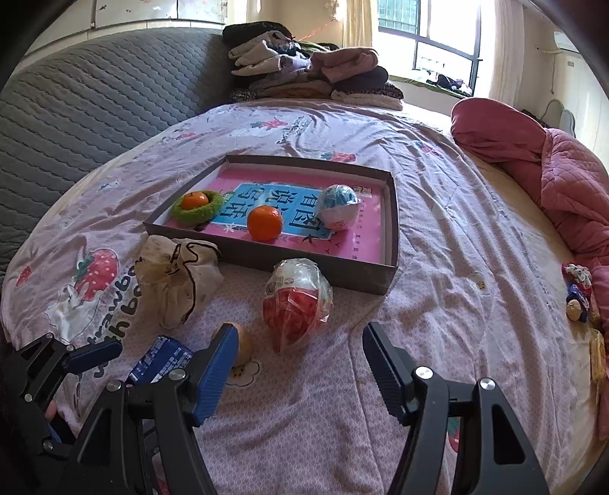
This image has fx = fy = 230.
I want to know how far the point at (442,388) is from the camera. 2.5 inches
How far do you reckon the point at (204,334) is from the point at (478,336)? 10.2 inches
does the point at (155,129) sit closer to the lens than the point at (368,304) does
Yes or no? No
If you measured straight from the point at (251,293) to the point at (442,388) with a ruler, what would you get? 7.1 inches
